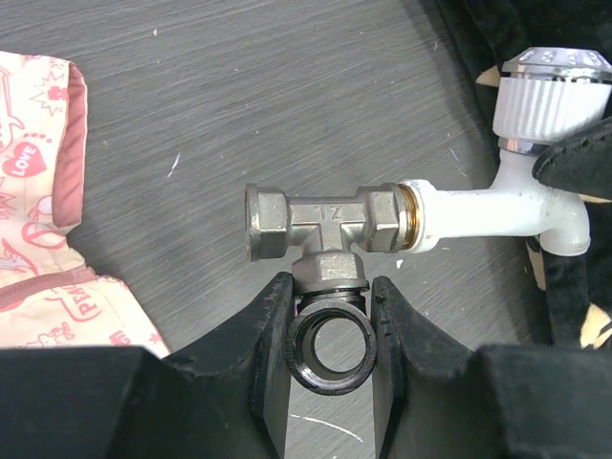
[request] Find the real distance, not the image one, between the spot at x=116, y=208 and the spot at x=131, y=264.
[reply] 4.7 cm.
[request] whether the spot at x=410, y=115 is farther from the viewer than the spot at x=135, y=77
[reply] Yes.
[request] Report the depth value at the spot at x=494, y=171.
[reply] 49.6 cm.
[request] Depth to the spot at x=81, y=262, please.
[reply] 29.9 cm.
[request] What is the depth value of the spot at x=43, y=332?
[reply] 31.3 cm.
